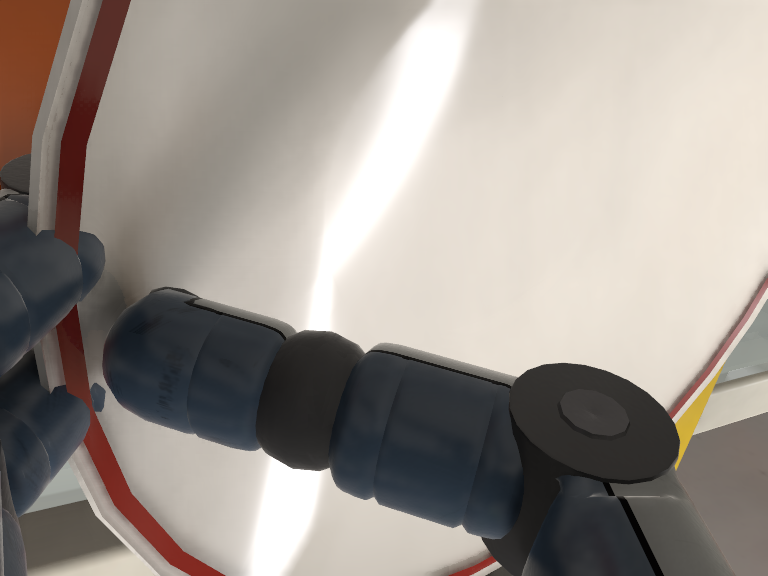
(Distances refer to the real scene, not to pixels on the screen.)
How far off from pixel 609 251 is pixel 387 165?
85mm

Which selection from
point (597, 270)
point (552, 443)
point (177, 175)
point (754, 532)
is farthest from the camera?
point (754, 532)

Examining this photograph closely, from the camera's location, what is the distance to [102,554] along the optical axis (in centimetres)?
27.6

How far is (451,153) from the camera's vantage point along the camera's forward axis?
15.5cm

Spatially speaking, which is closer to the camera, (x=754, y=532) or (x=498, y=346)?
(x=498, y=346)

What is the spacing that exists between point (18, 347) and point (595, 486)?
0.215 feet

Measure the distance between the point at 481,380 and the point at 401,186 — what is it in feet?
0.241

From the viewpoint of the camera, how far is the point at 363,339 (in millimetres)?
164

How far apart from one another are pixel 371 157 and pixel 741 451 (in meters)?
1.509

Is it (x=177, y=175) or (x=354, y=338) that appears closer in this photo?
(x=177, y=175)

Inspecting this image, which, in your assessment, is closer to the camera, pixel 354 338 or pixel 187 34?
pixel 187 34

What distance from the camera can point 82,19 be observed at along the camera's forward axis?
0.078m

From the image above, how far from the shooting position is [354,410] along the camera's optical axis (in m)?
0.083

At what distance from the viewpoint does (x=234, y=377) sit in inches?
3.41

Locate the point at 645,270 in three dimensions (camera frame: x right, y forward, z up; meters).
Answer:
(0.076, 0.205, 0.005)

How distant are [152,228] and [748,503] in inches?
56.03

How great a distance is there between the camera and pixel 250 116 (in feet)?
0.363

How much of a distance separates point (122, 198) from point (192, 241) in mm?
18

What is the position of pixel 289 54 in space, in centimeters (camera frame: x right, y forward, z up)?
(-1.5, 11.1, 3.7)

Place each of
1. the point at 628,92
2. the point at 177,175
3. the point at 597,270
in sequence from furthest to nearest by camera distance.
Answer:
the point at 597,270
the point at 628,92
the point at 177,175

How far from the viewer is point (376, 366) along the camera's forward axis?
0.281ft

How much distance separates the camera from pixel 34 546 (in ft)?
0.894

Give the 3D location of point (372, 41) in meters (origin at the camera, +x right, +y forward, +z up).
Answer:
(-0.002, 0.128, 0.044)
